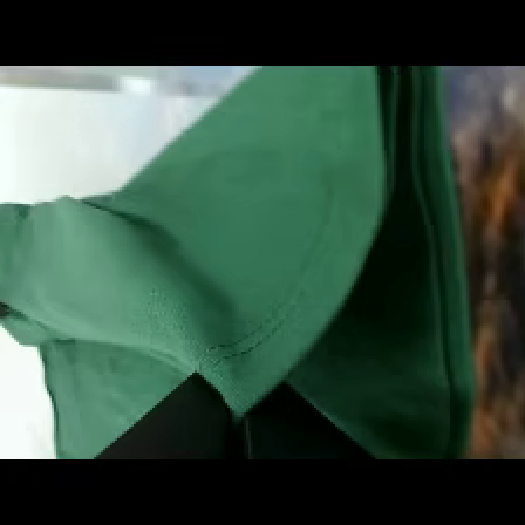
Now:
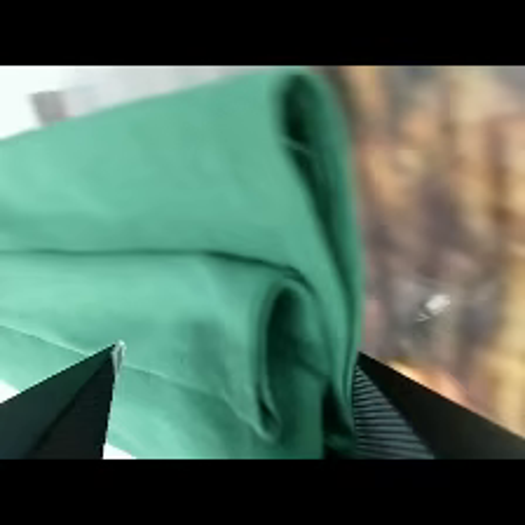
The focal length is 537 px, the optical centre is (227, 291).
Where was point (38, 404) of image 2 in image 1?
on the gripper
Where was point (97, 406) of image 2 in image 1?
on the gripper
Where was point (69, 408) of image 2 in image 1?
on the gripper
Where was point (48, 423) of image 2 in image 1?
on the gripper
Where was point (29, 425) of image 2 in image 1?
on the gripper
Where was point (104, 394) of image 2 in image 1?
on the gripper
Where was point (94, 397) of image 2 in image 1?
on the gripper
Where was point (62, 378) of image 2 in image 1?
on the gripper
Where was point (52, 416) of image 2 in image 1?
on the gripper
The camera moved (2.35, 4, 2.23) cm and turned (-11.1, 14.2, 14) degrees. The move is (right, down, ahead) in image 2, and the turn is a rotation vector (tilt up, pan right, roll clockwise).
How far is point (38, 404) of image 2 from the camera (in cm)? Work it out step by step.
Same point in image 1: it moves with the camera, so can't triangulate
Estimated depth ≈ 14.4 cm
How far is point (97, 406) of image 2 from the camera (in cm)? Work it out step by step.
Same point in image 1: it moves with the camera, so can't triangulate
Estimated depth ≈ 17.2 cm
